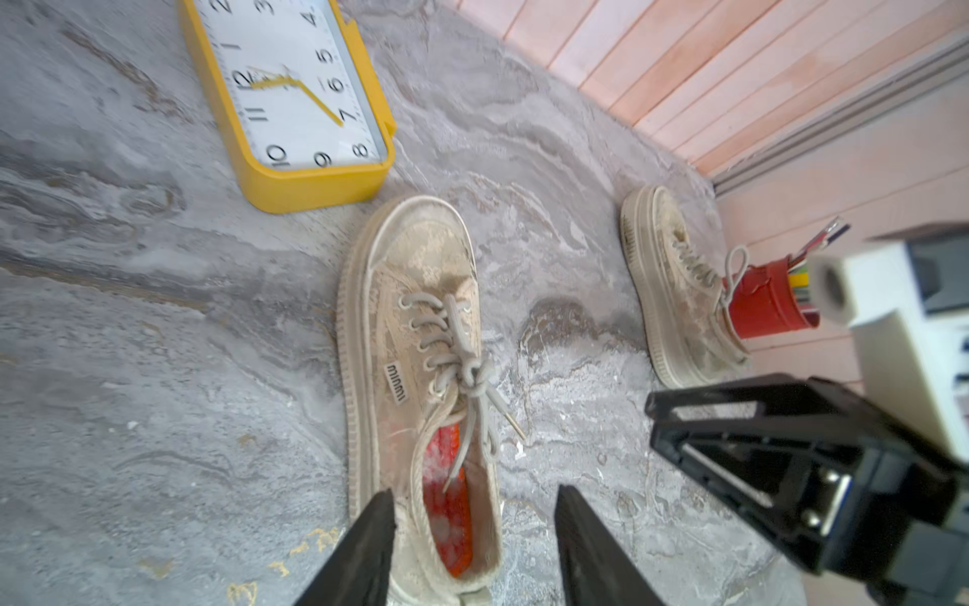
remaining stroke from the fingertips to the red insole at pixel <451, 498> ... 0.07 metres.
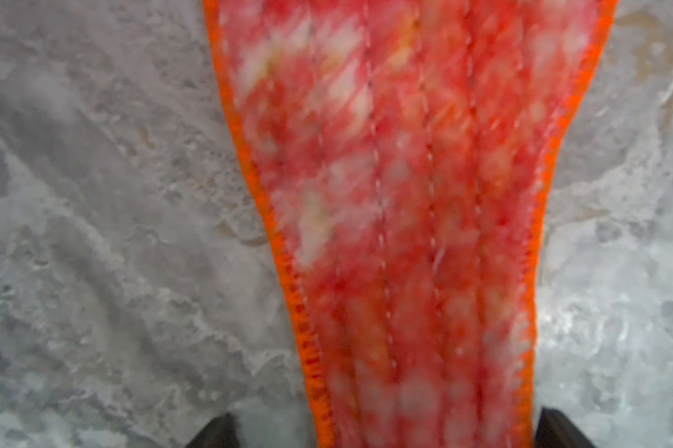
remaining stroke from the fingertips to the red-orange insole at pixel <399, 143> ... 0.01 metres.
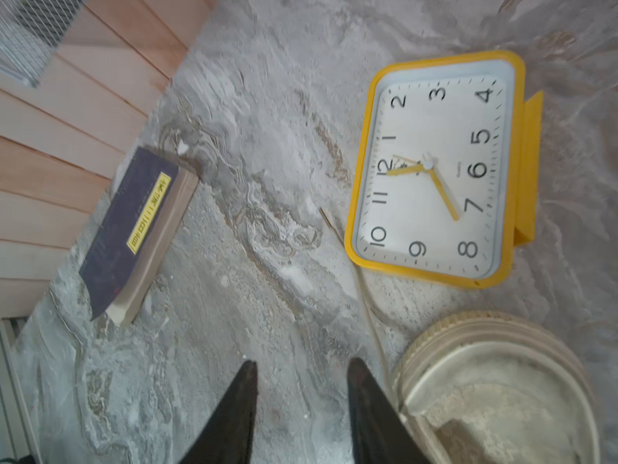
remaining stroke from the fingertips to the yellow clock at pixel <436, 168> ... 0.12 metres.
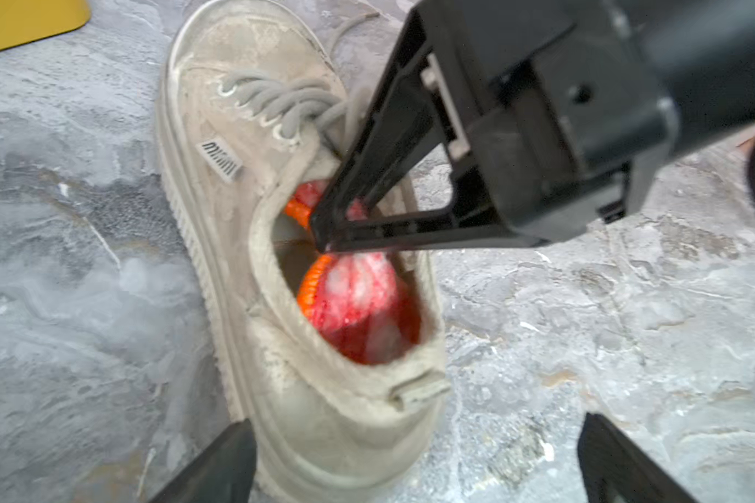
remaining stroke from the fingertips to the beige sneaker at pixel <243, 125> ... 0.08 metres.
